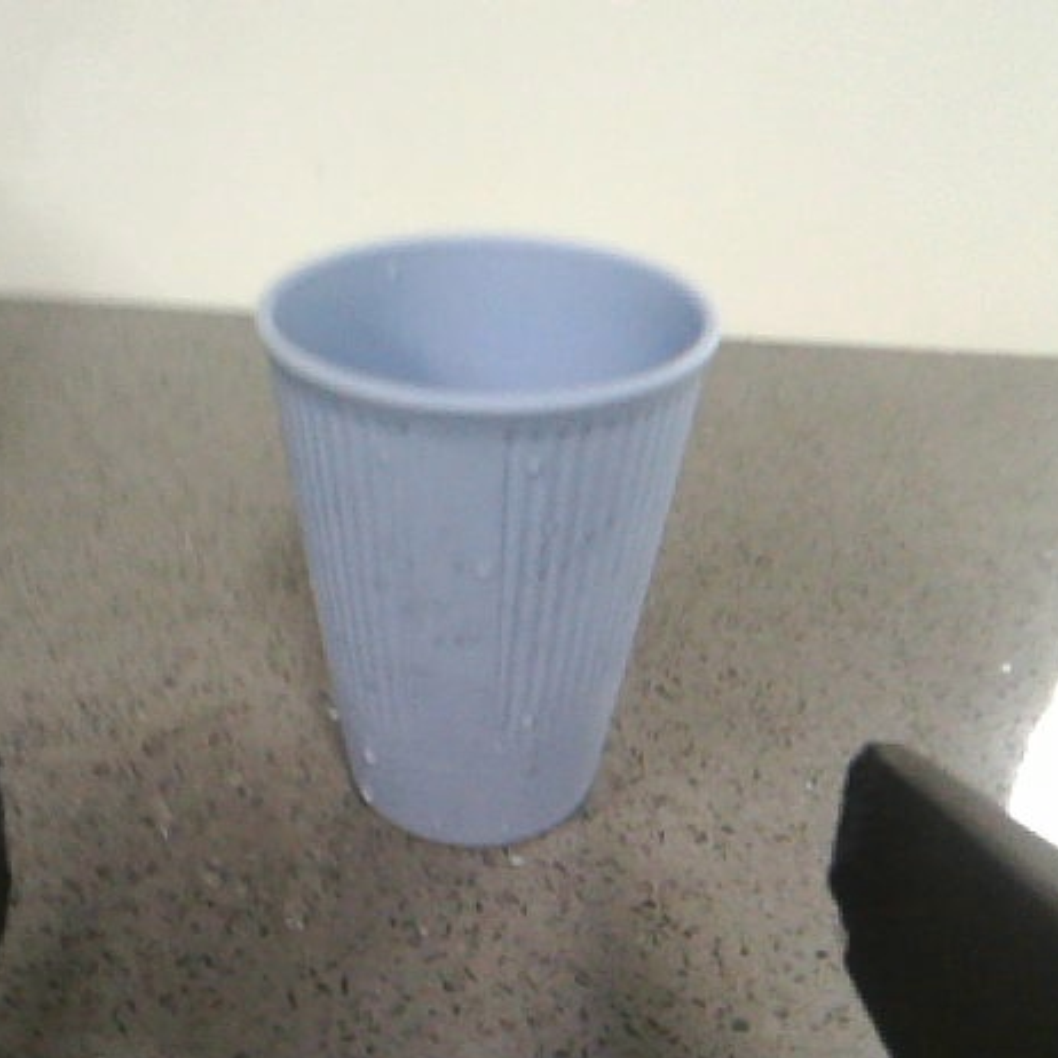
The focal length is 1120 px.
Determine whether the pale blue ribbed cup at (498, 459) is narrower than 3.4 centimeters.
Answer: nope
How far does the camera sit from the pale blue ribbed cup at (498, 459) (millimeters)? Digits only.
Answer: 172
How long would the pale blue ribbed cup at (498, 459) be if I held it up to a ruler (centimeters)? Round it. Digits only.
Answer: 12
